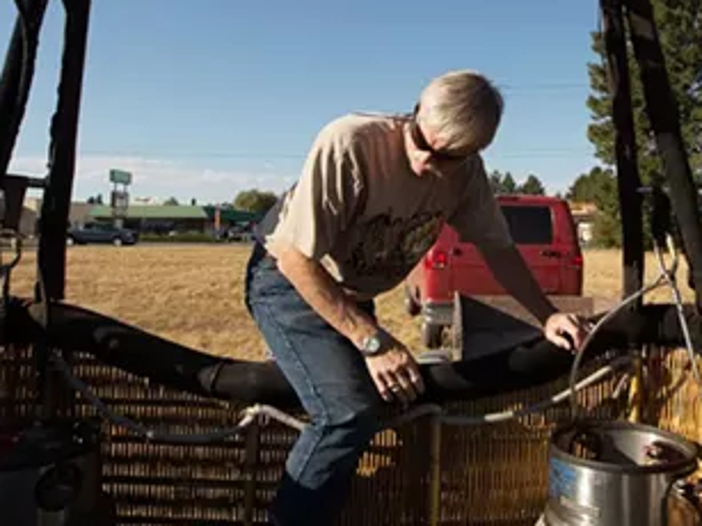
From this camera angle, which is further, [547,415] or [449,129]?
[547,415]

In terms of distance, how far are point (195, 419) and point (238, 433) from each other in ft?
0.45

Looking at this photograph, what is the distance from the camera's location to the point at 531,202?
8.09 meters

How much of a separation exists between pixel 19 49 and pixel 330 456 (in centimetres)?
117

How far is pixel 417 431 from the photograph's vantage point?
6.80ft

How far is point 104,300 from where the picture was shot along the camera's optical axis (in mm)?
13623

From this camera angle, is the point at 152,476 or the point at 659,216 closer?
the point at 659,216

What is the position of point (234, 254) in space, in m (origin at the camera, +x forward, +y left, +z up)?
(36.25, 4.97, 0.44)

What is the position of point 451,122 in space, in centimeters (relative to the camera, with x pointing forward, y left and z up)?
(167, -22, 30)

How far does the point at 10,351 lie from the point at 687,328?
5.35ft

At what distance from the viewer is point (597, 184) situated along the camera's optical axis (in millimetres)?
38819

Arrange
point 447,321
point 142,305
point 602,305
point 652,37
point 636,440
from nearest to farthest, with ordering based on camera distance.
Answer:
point 636,440, point 652,37, point 602,305, point 447,321, point 142,305

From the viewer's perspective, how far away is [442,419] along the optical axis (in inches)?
79.5

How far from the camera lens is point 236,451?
2115mm

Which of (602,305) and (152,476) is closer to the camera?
(152,476)

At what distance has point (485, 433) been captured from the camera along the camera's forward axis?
205 centimetres

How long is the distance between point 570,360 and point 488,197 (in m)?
0.49

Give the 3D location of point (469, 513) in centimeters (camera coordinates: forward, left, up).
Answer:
(207, -31, -64)

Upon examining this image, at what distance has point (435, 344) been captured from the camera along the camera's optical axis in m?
7.59

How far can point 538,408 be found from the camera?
78.6 inches

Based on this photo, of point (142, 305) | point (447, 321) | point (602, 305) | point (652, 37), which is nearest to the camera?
point (652, 37)

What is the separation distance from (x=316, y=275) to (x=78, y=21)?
3.24ft

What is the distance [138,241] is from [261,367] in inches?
2353
